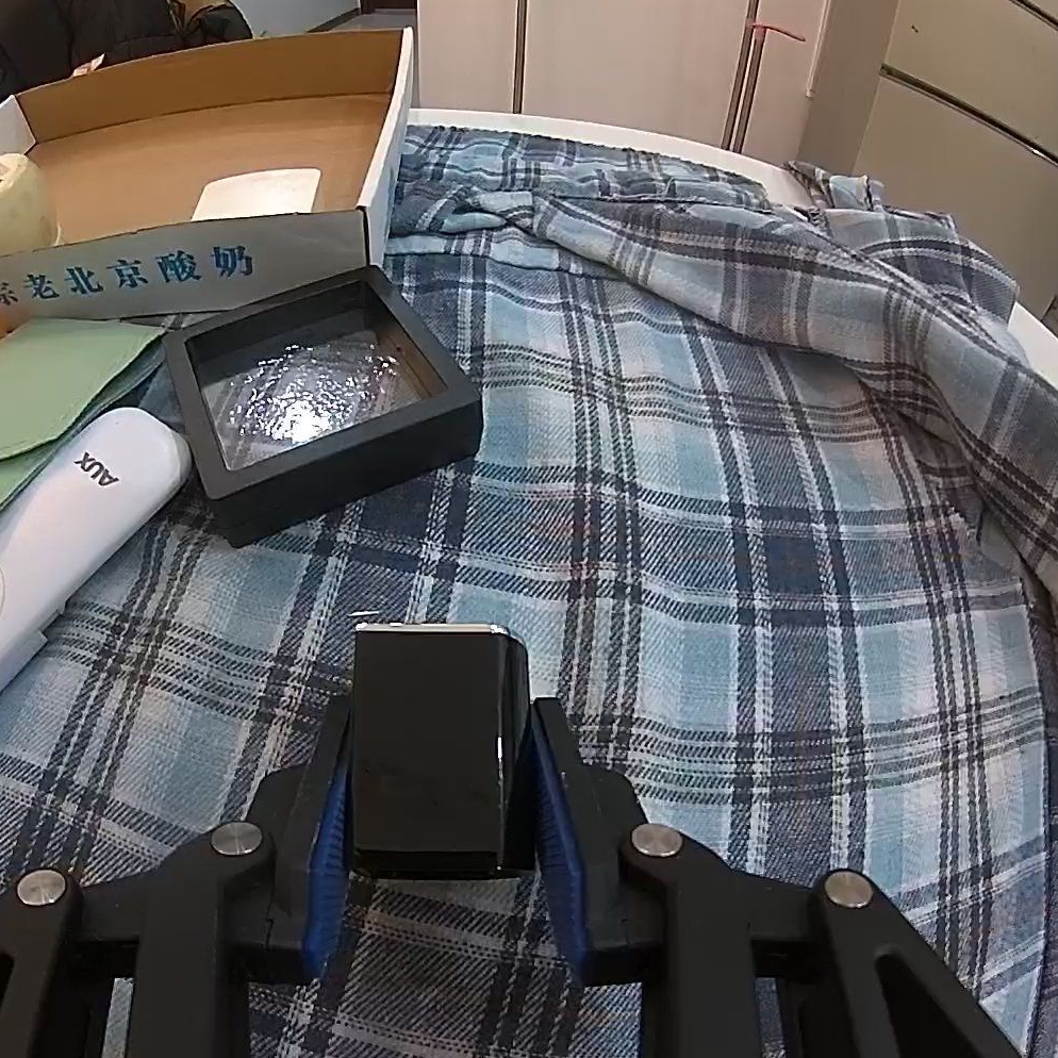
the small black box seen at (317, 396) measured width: 7 centimeters
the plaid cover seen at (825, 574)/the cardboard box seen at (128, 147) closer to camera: The plaid cover
